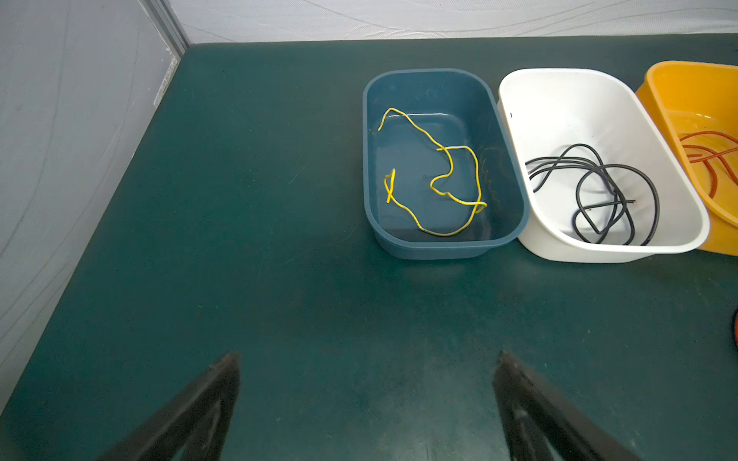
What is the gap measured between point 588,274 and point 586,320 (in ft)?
0.16

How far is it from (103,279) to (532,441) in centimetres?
42.6

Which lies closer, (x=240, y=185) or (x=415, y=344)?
(x=415, y=344)

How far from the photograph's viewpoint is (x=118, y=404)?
0.820 ft

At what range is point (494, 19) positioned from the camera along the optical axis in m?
0.49

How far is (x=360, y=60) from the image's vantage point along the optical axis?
18.76 inches

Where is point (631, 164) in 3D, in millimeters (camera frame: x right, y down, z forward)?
(326, -66, 314)

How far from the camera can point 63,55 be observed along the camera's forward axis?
0.33 meters

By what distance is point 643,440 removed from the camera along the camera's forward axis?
0.22m

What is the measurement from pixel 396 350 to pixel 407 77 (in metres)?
0.32

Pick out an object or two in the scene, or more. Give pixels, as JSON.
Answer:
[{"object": "thin pale yellow cable", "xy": [455, 163]}]

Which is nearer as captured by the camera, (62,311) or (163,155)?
(62,311)

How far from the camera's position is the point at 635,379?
24.4 centimetres

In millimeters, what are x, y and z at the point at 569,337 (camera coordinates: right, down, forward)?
(209, 109, 262)

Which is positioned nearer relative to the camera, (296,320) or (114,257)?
(296,320)

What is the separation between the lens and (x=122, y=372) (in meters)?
0.26

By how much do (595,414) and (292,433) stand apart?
274 mm

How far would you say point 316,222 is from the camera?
13.00 inches
